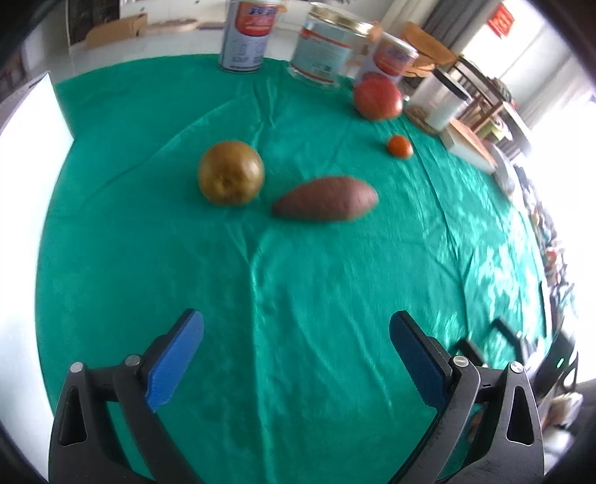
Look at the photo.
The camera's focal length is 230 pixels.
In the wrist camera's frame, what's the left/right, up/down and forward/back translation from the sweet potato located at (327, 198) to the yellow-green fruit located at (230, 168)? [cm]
Left: 6.5 cm; up: 1.5 cm; back: 2.6 cm.
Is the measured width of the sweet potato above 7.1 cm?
No.
